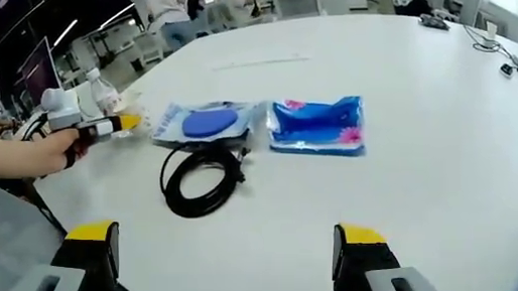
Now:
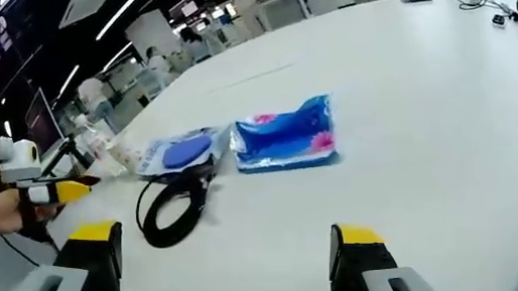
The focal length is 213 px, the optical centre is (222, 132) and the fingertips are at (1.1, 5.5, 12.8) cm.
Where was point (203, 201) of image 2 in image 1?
[238, 173]
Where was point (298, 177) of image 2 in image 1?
[328, 164]
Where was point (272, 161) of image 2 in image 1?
[306, 145]
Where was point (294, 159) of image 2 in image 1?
[326, 146]
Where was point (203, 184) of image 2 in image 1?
[236, 157]
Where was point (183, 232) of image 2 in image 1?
[216, 203]
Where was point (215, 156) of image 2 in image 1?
[250, 131]
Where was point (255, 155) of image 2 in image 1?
[287, 136]
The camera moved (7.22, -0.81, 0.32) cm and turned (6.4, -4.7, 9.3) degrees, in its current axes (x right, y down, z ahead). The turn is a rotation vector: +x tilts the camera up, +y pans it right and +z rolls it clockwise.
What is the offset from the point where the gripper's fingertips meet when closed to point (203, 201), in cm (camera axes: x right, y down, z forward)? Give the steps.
Match in image 1: (238, 173)
Lens distortion: small
Without the rotation = (238, 173) rotated by (-6.4, 4.7, -9.3) degrees = (265, 194)
Disparity in x = 265 - 203 = 62 px
Pixels from centre = 265 - 222 = 43 px
Depth = (focal length * move right - pixels from centre * move ahead) / disparity = (213 * 7.22 - 43 * 0.32) / 62 = (1537.86 - 13.76) / 62 = 1524.1 / 62 = 24.6 cm
Right of the camera ~ -2.3 cm
Down from the camera ~ 8.3 cm
From the fingertips = (right, down, depth) - fingertips = (-2.3, 8.3, 24.6) - (1.1, 5.5, 12.8) = (-3.4, 2.8, 11.8) cm
If I closed now, would that point be between the fingertips? no
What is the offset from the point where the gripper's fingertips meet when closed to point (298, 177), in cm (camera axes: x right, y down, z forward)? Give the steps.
Match in image 1: (328, 164)
Lens distortion: too large to triangulate
Estimated depth ~ 21.3 cm
Right of the camera ~ 8.1 cm
Down from the camera ~ 4.8 cm
From the fingertips = (right, down, depth) - fingertips = (8.1, 4.8, 21.3) - (1.1, 5.5, 12.8) = (7.0, -0.7, 8.5) cm
If I closed now, would that point be between the fingertips? no
